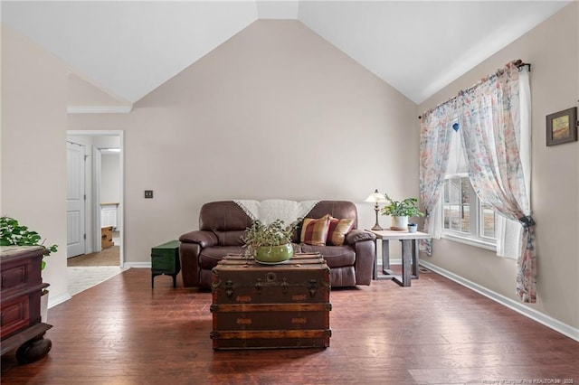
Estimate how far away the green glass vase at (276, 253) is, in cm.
226.2
